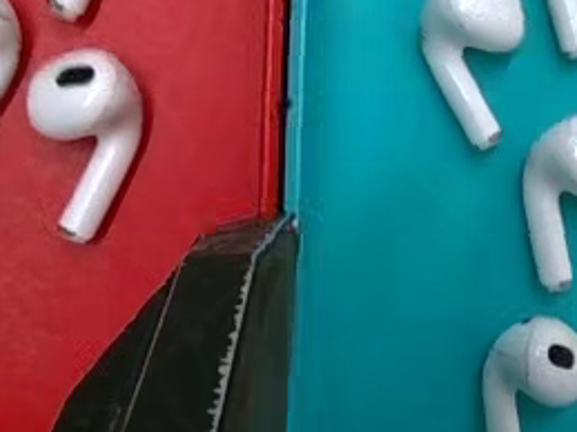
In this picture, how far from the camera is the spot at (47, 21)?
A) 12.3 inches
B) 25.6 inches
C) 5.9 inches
C

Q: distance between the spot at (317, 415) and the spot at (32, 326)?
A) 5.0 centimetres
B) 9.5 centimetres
A

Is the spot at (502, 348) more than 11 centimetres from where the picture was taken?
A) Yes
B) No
A

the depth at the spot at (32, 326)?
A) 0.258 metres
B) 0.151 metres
B

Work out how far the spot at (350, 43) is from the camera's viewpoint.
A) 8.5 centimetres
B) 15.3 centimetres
B

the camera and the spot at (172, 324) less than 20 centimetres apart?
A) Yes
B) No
A

